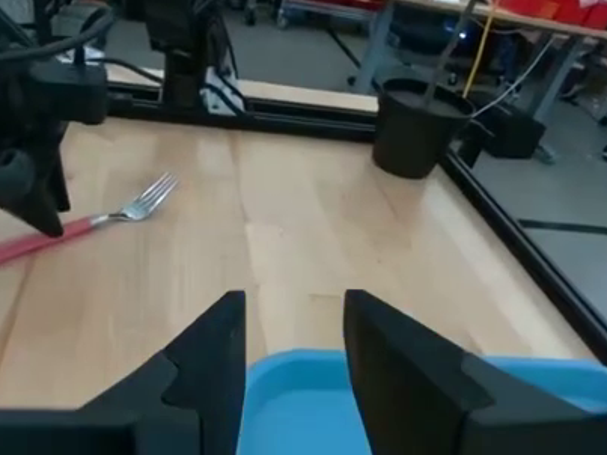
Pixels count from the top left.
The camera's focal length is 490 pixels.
camera proximity the spot at pixel 190,80 vs the spot at pixel 169,247: the spot at pixel 169,247
camera depth of the spot at pixel 252,86: 29.5 inches
viewer distance to the spot at pixel 574,106: 160.8 inches
